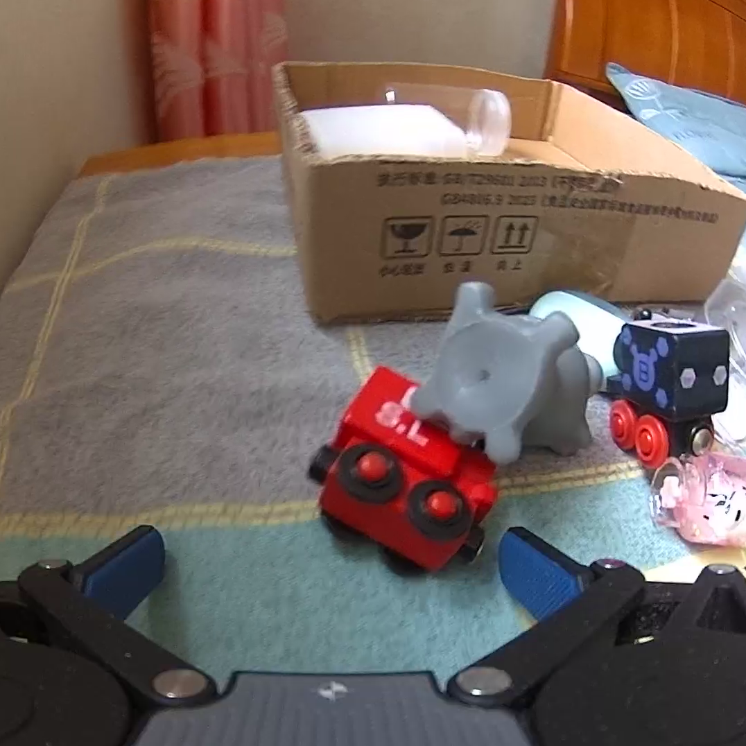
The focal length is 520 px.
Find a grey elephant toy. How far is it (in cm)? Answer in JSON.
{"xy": [504, 389], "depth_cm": 12.6}
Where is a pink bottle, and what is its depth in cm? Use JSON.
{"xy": [716, 505], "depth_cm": 13.1}
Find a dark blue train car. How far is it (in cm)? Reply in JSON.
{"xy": [668, 387], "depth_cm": 13.5}
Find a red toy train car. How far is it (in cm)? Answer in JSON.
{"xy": [404, 487], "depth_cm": 13.1}
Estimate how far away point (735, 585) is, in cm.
7.3
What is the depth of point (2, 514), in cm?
14.3
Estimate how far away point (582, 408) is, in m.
0.150
